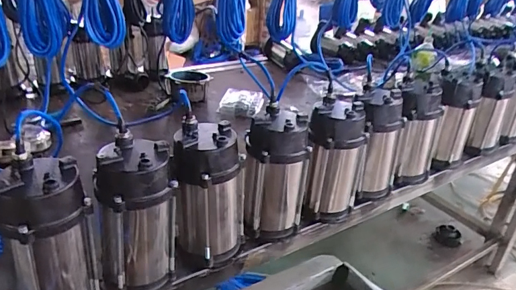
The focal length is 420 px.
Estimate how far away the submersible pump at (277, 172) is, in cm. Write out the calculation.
Opposite edges: (277, 102), (275, 240)
True size ≈ 28.2 cm
Size in the image = sqrt((277 - 275)^2 + (240 - 102)^2) = 138 px
Distance = focal length * true size / size in the image = 420 * 28.2 / 138 = 85.8 cm
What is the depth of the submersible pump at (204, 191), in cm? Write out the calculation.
Opposite edges: (208, 122), (208, 267)
True size ≈ 27.6 cm
Size in the image = 267 - 122 = 145 px
Distance = focal length * true size / size in the image = 420 * 27.6 / 145 = 79.9 cm
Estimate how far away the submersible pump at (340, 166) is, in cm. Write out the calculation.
Opposite edges: (333, 94), (327, 223)
True size ≈ 28.5 cm
Size in the image = sqrt((333 - 327)^2 + (223 - 94)^2) = 129 px
Distance = focal length * true size / size in the image = 420 * 28.5 / 129 = 92.8 cm
